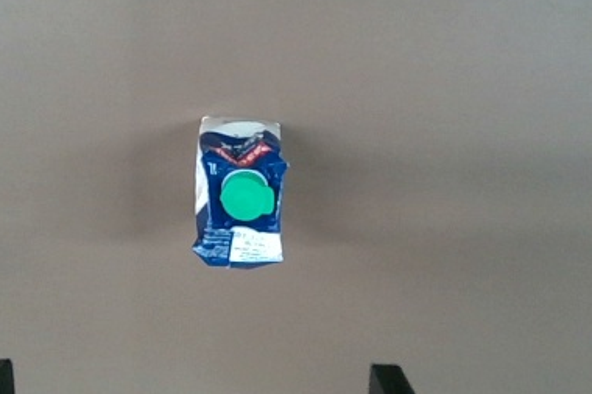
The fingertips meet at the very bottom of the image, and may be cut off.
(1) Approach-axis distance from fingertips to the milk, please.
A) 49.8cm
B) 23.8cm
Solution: B
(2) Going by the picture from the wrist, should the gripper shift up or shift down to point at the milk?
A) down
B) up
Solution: B
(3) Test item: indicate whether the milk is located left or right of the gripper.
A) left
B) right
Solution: B
